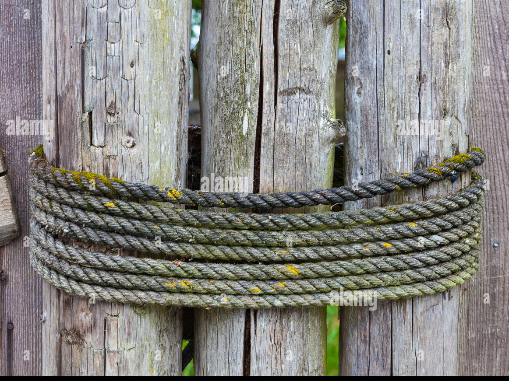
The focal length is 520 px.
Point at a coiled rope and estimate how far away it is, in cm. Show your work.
Pixel: (251, 242)
Endpoints: (32, 238), (476, 242)
Apparent size = √((476 - 32)² + (242 - 238)²) = 444 px
Actual size ≈ 55.0 cm
Distance from the camera = focal length · actual size / apparent size = 520 · 55.0 / 444 = 64.4 cm
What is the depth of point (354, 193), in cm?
65.6
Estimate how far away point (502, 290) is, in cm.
82.2
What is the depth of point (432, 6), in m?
0.668
